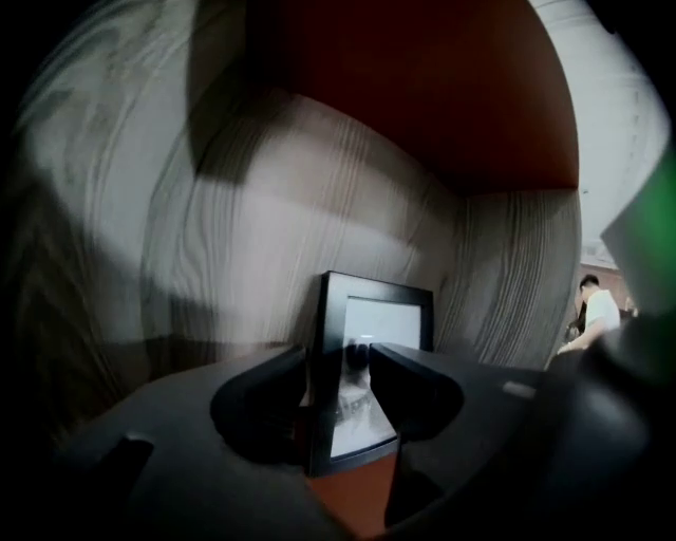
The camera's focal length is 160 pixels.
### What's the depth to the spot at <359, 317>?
11.3 centimeters

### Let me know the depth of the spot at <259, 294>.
9.7 centimeters

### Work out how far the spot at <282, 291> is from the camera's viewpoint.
10.2 centimeters

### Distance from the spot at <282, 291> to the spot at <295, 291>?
0.8 centimeters

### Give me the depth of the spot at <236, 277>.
8.9 centimeters

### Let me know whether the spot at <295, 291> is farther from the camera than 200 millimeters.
no

